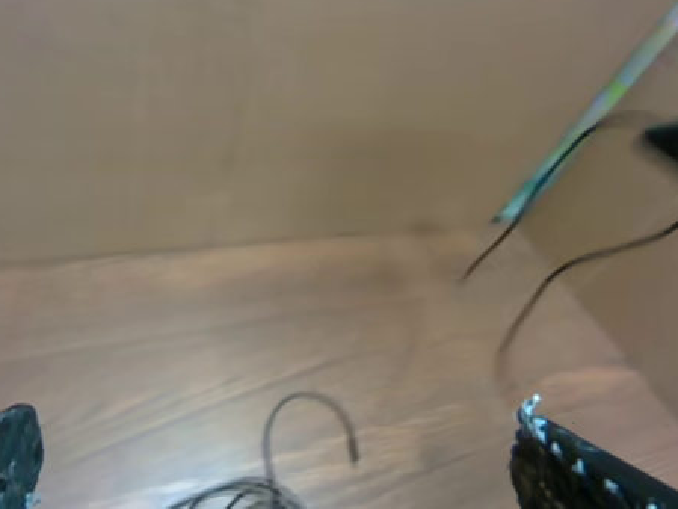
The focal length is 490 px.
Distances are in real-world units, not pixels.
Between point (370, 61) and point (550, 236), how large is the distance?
656mm

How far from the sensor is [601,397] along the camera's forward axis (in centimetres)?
93.3

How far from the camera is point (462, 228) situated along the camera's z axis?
1147 millimetres

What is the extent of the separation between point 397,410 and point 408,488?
0.379 ft

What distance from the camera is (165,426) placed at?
24.30 inches

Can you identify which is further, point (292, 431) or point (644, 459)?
point (644, 459)

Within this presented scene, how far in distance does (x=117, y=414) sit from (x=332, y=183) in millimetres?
505

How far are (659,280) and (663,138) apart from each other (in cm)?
66.9

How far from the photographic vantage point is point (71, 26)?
50.5 centimetres

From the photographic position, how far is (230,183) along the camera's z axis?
2.520ft

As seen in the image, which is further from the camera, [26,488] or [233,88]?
[233,88]

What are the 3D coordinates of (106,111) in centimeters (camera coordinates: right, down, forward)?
(-29.4, -18.2, 59.3)

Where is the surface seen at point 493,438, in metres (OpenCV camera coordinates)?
(0.237, 0.287, 0.787)

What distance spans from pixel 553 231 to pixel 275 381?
0.747 meters

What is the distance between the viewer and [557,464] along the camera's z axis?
0.275ft

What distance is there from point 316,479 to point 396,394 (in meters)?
0.196

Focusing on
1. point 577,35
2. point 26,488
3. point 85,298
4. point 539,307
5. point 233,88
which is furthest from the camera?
point 539,307

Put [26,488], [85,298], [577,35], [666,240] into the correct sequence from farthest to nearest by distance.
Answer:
[666,240]
[577,35]
[85,298]
[26,488]

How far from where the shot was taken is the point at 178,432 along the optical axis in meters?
0.618

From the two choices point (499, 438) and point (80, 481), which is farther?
point (499, 438)

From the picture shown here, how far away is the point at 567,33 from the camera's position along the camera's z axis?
83.5 centimetres

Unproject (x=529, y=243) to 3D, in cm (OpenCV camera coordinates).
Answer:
(43.7, -2.4, 119.2)

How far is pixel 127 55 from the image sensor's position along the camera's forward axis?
1.819ft
